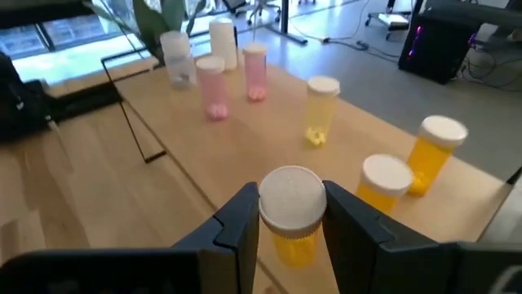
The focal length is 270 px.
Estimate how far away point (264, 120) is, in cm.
28.6
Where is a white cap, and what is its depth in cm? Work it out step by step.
Position in the image: (292, 193)
Opposite edges: (292, 166), (292, 238)
Size in the image = 238 - 166 = 72 px
Real size ≈ 2.6 cm
Distance = focal length · real size / size in the image = 270 · 2.6 / 72 = 9.8 cm
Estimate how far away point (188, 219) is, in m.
0.367
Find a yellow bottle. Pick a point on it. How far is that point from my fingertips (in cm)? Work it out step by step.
Where the fingertips would meet: at (291, 192), depth ≈ 10.9 cm
Yellow bottle: at (323, 85), depth ≈ 21.7 cm
Forward = object depth - fingertip depth = 21.7 - 10.9 = 10.8 cm
Right of the fingertips ≈ 3.7 cm
Down from the fingertips ≈ -7.0 cm
Total distance = √(forward² + right² + down²) = √(10.8² + 3.7² + (-7.0)²) = 13.4 cm
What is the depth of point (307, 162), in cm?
23.9
